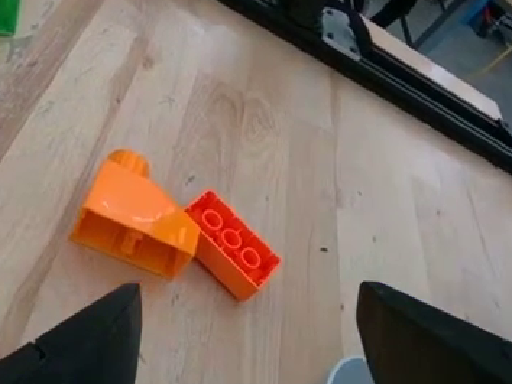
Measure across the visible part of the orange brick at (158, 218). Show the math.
True span ≈ 6.2 cm
Endpoints: (90, 192), (199, 235)
Apparent span = √((199 - 90)² + (235 - 192)²) = 117 px
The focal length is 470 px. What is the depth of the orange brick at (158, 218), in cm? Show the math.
Distance from the camera = focal length × true span / apparent span = 470 × 6.2 / 117 = 24.9 cm
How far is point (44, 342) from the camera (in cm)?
7.4
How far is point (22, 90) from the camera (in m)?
0.294
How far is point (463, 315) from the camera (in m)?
0.383
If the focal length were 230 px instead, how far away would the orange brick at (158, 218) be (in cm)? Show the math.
Distance from the camera = focal length × true span / apparent span = 230 × 6.2 / 117 = 12.2 cm
